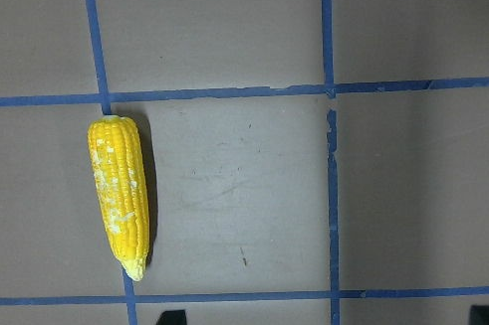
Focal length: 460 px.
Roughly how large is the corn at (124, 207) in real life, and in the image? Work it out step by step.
Actual size ≈ 18.5 cm
Edge pixels: (109, 115), (137, 281)
Size in the image = sqrt((137 - 109)^2 + (281 - 115)^2) = 168 px
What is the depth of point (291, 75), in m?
0.474
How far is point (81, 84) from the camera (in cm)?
48.2
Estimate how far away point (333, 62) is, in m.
0.470
